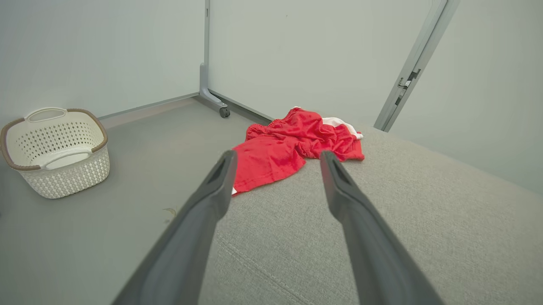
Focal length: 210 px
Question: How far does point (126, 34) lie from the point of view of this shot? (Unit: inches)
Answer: About 30.1 inches from the camera.

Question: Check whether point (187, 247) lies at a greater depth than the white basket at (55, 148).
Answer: nope

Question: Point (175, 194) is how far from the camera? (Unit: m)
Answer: The depth is 0.703 metres.

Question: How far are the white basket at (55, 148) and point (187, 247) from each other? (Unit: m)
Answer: I get 0.968 metres.

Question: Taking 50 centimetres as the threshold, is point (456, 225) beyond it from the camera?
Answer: nope

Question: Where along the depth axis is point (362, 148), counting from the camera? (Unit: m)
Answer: Estimated at 0.420 metres.

